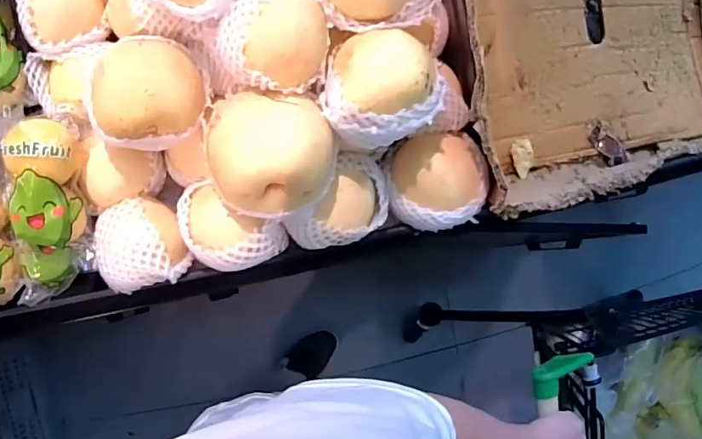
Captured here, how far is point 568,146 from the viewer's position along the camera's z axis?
59.1 centimetres

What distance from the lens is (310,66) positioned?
398 millimetres

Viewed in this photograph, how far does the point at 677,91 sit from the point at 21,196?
2.595 feet

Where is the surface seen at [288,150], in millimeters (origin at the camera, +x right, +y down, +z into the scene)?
(-45, -51, 381)

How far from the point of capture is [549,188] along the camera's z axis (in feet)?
1.751

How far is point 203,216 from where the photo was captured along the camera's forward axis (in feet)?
1.485

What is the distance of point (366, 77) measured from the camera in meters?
0.393

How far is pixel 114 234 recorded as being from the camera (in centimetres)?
43.9

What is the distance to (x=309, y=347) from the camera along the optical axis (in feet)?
4.753

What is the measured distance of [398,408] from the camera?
32.9cm

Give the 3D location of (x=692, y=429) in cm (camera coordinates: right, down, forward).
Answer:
(75.9, 43.0, 89.1)

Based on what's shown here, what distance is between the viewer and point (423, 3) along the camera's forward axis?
42.7 centimetres

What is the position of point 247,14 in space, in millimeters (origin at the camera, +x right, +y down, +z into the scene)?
(-74, -156, 371)
